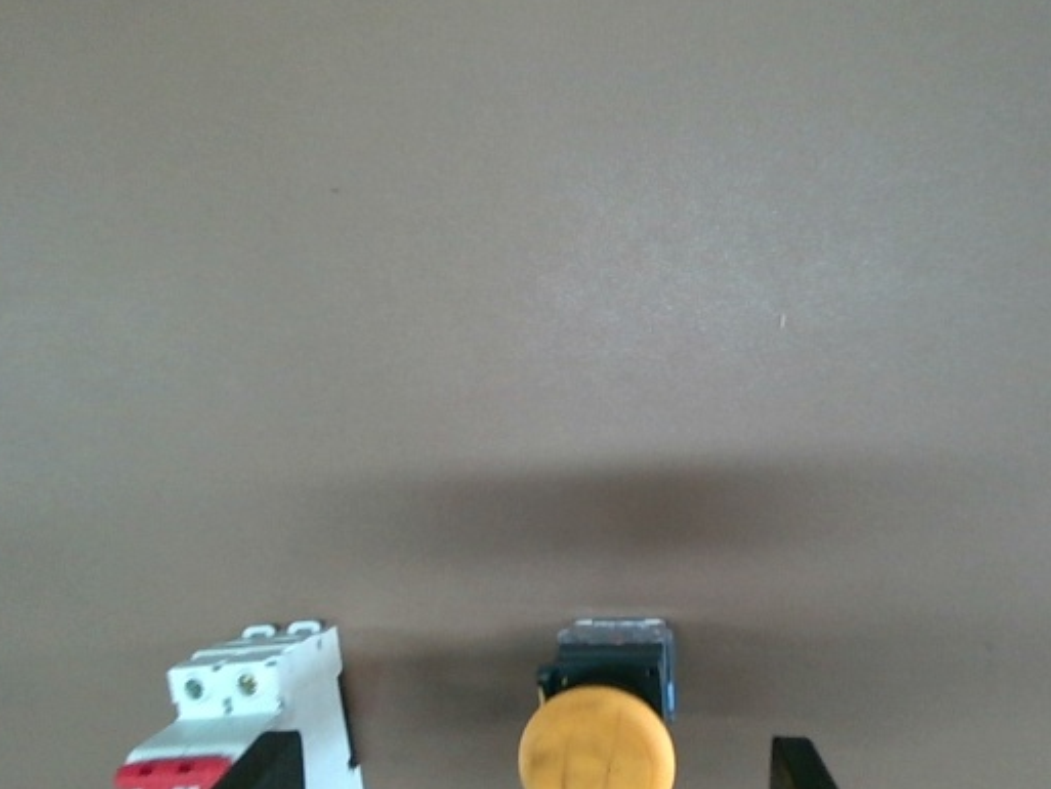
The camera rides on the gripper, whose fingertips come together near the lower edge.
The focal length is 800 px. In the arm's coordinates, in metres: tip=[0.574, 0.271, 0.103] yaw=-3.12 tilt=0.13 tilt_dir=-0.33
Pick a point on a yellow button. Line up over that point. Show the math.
Yellow button: pixel (595, 746)
Going straight down, the gripper lands at: (569, 698)
Error right in the image ≈ 0.007 m
Error up in the image ≈ -0.011 m
Image right, in the arm's axes = (cos(yaw), sin(yaw)) = (cos(-3.12), sin(-3.12)) = (-1.000, -0.022)
Image up, in the arm's axes = (-sin(yaw), cos(yaw)) = (0.022, -1.000)
Move = error right × image right + error up × image up = 0.007 × (-1.000, -0.022) + (-0.011) × (0.022, -1.000) = (-0.007, 0.011) m
Goal = tip + move = (0.574, 0.271) + (-0.007, 0.011) = (0.567, 0.282) m
Distance to move = √((-0.007)² + 0.011²) = 0.013 m
Lined up already (within 0.02 m)? 0.013 < 0.02, so yes
